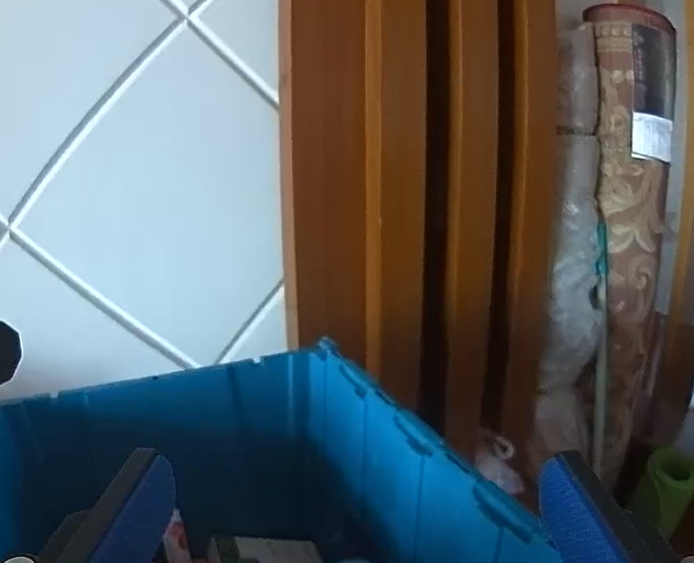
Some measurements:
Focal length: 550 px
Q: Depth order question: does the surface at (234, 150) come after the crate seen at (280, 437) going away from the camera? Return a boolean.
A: true
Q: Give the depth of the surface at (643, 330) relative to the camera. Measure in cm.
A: 106.5 cm
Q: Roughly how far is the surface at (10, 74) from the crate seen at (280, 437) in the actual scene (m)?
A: 0.640 m
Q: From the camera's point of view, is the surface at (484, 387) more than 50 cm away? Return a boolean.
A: true
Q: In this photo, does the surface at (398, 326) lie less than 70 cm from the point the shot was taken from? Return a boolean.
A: false
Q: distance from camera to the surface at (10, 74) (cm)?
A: 64.7 cm
